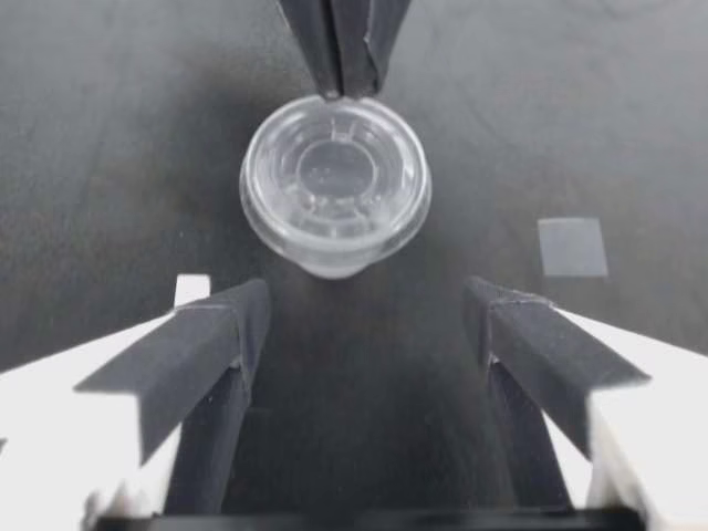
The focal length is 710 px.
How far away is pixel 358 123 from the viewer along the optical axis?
0.169 m

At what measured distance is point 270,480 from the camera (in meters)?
0.168

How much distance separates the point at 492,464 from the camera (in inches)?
6.85

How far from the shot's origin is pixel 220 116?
0.206 metres

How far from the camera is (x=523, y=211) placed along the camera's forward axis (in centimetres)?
20.3

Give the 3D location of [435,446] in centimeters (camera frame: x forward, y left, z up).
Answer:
(17.5, -1.5, -4.6)

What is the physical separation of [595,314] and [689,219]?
0.045m

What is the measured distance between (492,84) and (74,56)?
12.6cm

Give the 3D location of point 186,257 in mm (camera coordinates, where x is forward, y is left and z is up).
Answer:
(188, 50, 1)

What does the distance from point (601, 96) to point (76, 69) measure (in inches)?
6.29

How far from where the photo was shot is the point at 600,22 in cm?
23.3

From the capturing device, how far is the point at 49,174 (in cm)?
19.4

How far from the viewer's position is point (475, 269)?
19.5 centimetres

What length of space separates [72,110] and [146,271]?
2.21 inches

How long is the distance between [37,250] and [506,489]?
13.5 centimetres

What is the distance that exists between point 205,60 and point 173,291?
0.075m

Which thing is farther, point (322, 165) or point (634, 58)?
point (634, 58)

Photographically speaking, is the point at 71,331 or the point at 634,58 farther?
the point at 634,58

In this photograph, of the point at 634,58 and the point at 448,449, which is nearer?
the point at 448,449

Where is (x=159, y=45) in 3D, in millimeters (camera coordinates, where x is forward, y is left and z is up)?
(214, 66, 65)

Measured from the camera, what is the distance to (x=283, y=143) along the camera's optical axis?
0.545 feet
